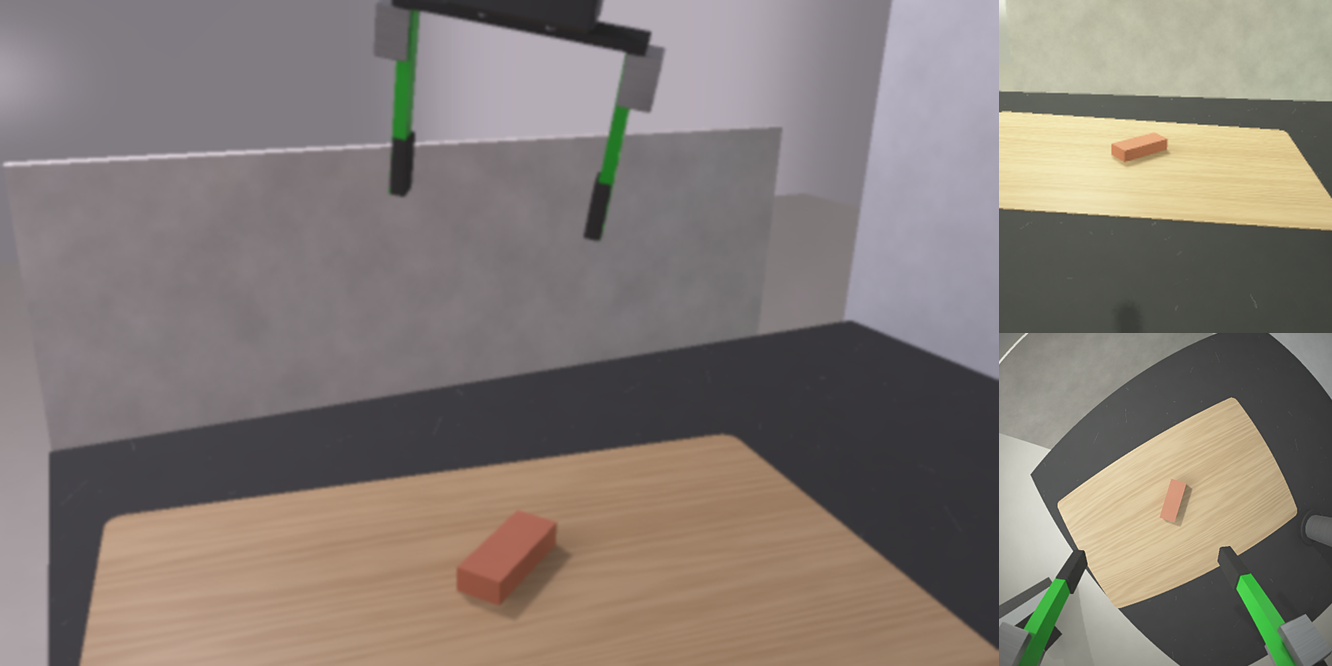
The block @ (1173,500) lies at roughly 0.369 metres from the camera.
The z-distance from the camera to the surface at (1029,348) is 0.226 metres.
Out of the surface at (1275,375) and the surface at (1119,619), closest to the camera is the surface at (1275,375).
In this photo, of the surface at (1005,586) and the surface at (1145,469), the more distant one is the surface at (1005,586).
